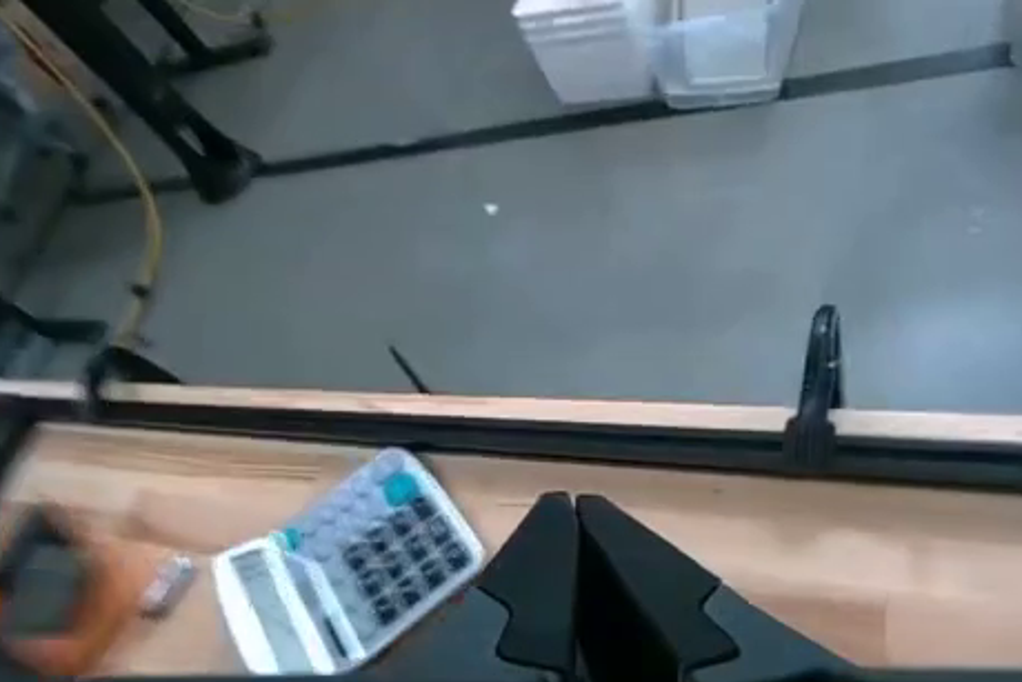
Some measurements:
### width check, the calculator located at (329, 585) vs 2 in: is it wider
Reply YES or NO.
YES

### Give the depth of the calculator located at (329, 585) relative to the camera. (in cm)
44.7 cm

